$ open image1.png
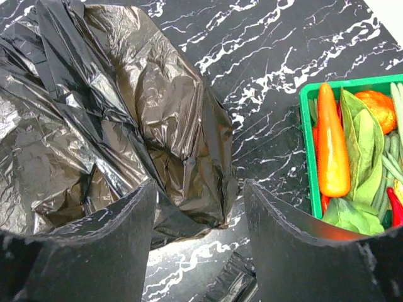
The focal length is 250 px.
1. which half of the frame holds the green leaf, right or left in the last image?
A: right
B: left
A
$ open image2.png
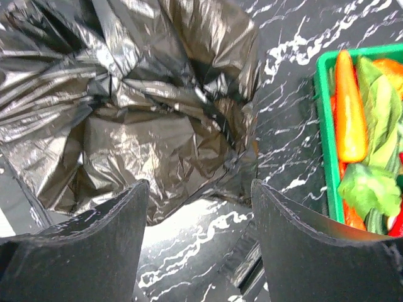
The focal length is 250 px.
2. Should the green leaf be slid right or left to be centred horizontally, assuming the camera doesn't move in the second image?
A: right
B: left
B
